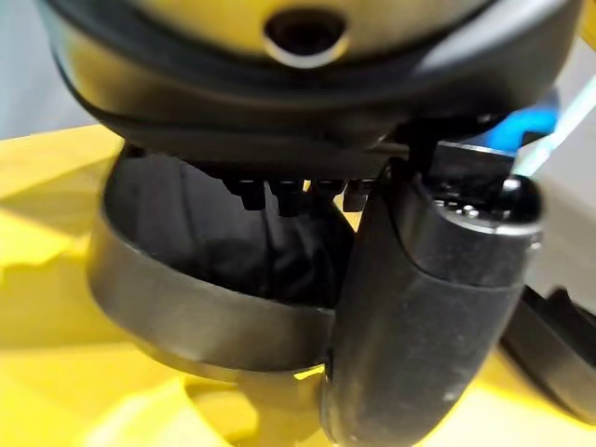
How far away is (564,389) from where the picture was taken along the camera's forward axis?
0.195m

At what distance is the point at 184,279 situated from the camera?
0.102m

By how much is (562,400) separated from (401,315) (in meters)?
0.234

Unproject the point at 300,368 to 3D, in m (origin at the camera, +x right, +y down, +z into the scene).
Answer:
(-0.005, 0.056, 0.119)

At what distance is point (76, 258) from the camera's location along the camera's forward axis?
13.8 cm

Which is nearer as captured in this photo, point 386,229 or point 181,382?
point 386,229

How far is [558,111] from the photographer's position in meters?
0.055

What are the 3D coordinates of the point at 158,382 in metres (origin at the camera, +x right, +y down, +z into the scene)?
(-0.060, 0.058, 0.111)

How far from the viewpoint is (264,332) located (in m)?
0.109

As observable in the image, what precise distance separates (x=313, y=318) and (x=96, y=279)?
91 mm

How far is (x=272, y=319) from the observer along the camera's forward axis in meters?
0.107

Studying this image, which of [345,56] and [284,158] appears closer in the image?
[345,56]

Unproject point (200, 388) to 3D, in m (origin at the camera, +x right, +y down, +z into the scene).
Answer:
(-0.044, 0.062, 0.114)

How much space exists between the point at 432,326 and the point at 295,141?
4.9cm

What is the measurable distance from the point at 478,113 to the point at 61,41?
0.230 feet

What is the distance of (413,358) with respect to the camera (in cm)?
6.6

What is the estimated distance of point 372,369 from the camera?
2.82 inches

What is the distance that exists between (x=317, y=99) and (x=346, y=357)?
64 mm

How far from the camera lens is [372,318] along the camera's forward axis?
0.067m

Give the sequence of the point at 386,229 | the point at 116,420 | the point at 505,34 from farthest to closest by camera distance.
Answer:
1. the point at 116,420
2. the point at 386,229
3. the point at 505,34

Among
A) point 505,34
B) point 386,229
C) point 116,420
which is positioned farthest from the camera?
point 116,420

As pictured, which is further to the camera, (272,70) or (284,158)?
(284,158)
